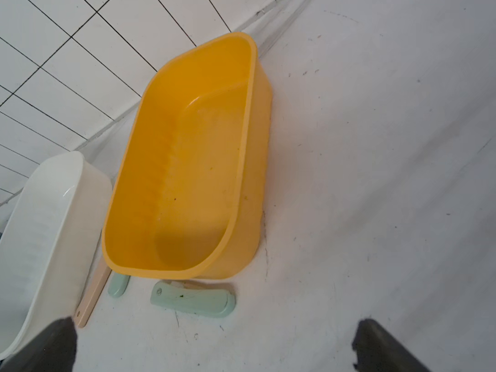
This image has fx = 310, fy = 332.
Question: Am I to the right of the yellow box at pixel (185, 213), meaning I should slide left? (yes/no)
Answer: yes

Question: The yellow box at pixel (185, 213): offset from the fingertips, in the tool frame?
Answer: left: 36 millimeters, down: 115 millimeters, forward: 220 millimeters

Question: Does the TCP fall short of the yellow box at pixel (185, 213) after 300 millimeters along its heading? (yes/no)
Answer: no

